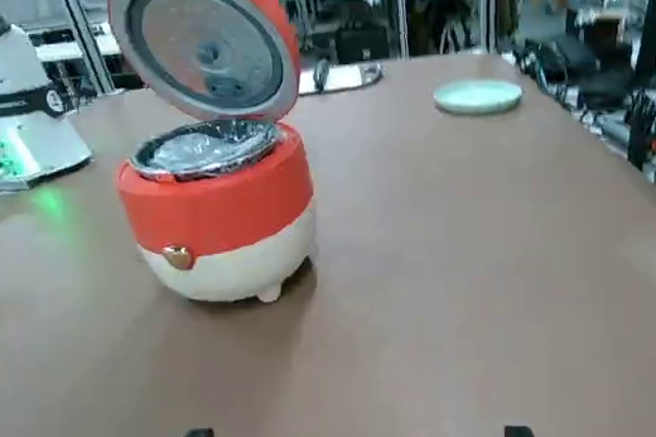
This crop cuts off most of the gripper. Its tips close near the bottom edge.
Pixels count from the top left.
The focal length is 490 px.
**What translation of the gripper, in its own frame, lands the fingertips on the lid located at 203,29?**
Left 16.3 cm, up 22.8 cm, forward 31.3 cm

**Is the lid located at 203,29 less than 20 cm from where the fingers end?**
No

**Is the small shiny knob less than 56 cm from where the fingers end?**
Yes

